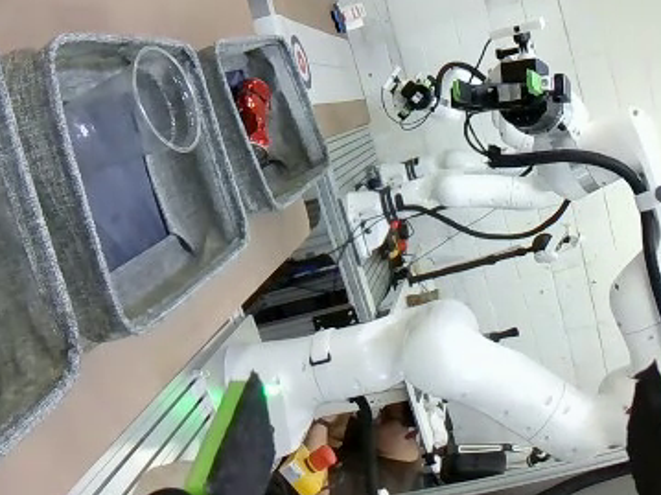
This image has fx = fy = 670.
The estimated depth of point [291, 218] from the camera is 1.110 metres.
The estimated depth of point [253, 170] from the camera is 0.780 metres.
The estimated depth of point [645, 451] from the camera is 0.116 metres.
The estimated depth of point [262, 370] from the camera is 1.016 metres.
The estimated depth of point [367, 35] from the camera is 3.458 metres.
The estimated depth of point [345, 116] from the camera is 2.468 metres.
